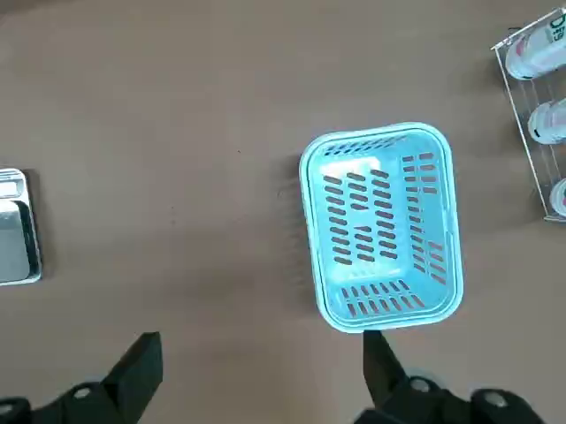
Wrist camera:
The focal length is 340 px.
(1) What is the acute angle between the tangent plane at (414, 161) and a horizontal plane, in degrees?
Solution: 86
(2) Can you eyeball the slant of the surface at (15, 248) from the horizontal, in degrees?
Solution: 1
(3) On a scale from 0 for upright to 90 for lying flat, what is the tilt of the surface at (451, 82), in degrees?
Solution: 90
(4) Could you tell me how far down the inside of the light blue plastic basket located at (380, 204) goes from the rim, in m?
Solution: 0.15
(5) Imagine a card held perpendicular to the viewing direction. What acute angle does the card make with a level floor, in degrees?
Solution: 5
